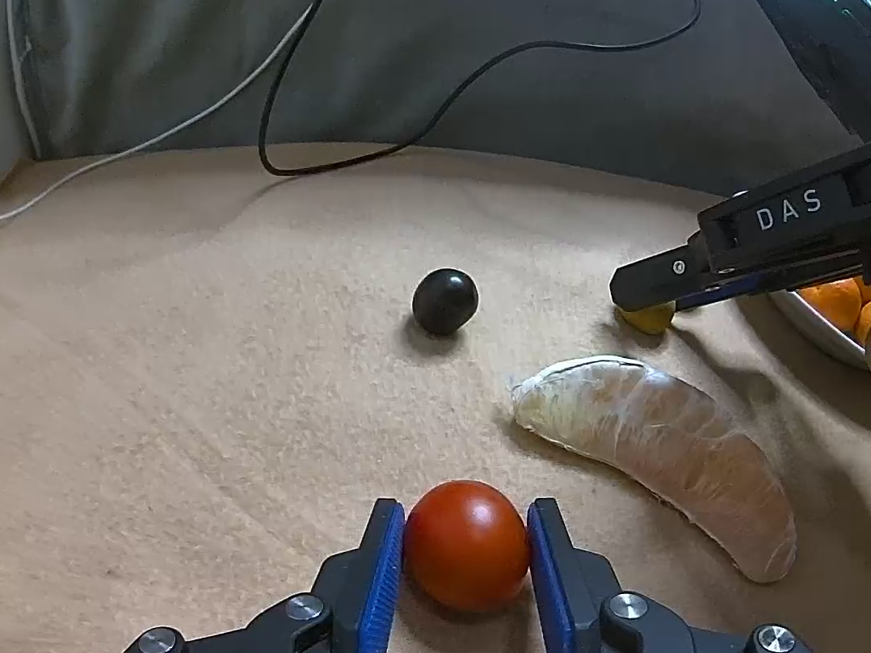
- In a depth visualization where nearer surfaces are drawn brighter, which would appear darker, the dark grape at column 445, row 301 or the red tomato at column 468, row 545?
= the dark grape
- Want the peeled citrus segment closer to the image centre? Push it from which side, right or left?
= right
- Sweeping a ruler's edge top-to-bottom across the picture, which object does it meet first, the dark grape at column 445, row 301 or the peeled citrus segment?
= the dark grape
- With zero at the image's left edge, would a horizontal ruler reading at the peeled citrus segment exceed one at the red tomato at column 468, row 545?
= yes
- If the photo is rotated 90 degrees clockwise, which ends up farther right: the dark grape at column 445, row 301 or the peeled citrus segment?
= the dark grape
